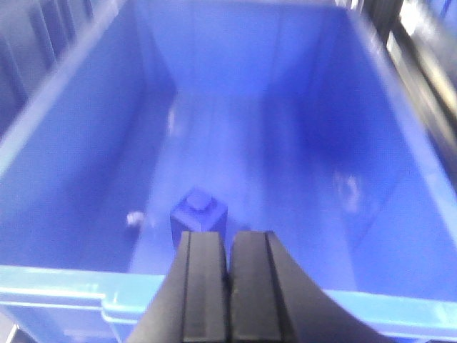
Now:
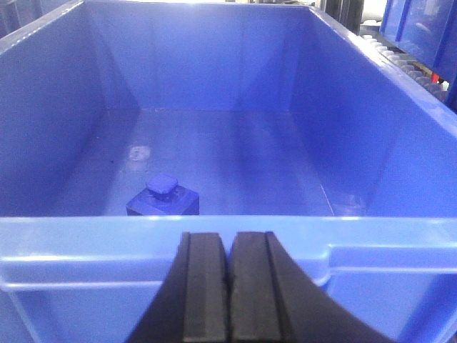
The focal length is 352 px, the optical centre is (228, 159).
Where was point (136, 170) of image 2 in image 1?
[174, 157]
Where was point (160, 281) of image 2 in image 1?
hidden
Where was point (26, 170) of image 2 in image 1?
[88, 168]
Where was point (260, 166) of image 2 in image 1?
[283, 162]
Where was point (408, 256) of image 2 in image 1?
hidden
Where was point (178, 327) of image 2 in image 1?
on the gripper
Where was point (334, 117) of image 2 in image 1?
[354, 133]
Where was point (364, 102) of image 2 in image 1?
[380, 137]
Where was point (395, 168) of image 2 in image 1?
[393, 208]
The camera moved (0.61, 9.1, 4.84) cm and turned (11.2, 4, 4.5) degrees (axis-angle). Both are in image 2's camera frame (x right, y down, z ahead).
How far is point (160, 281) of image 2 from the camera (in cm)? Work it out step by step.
Same point in image 1: hidden, so can't triangulate
Estimated depth ≈ 13.0 cm
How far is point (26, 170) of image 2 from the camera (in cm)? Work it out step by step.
Same point in image 1: (88, 168)
Lens distortion: small
Corrected for the turn = (88, 168) rotated by (-11.2, -4, -4.5) degrees = (58, 252)
Shift in y = 252 − 170 = 82 px
Pixels from centre = 252 − 159 = 93 px
Depth = (focal length × move down − pixels from centre × move ahead) ÷ shift = (352 × 9.1 − 93 × 4.84) ÷ 82 = (3203.2 − 450.12) ÷ 82 = 2753.08 ÷ 82 = 33.6 cm
